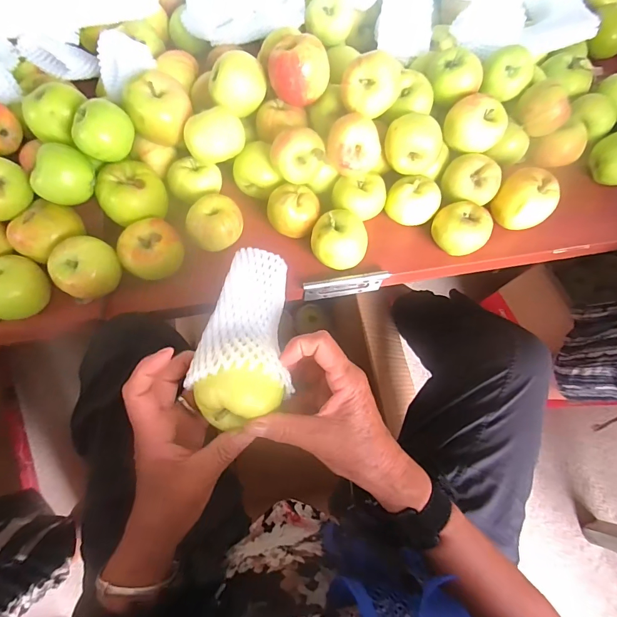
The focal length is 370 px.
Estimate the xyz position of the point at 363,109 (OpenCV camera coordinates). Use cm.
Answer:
(6.0, -21.6, 40.7)

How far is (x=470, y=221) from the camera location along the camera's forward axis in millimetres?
428

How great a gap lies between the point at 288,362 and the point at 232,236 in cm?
20.6

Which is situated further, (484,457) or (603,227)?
(603,227)

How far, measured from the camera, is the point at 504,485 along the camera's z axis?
16.17 inches

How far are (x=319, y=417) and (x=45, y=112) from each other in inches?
16.36

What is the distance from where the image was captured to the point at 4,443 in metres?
0.603

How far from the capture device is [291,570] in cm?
31.9

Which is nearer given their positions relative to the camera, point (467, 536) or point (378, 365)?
point (467, 536)

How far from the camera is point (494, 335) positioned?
18.64 inches

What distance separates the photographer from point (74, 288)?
38.4cm

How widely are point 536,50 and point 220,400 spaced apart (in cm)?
61.7

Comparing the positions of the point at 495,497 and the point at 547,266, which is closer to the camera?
the point at 495,497

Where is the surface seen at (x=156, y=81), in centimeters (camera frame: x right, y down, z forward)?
(-16.4, -24.6, 40.5)

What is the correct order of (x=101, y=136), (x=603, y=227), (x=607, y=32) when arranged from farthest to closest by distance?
(x=607, y=32) > (x=603, y=227) > (x=101, y=136)

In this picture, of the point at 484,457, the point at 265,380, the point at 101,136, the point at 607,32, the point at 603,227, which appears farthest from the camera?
the point at 607,32

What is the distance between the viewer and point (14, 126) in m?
0.417

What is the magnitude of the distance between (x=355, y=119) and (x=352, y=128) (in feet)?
0.033

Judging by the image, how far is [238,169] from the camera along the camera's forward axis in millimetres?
448

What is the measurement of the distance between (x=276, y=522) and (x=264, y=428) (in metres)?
0.214

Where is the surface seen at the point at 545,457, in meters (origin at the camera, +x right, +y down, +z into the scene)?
(0.515, 0.323, 0.817)

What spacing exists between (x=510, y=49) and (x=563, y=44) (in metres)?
0.108

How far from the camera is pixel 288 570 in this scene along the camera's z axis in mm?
319
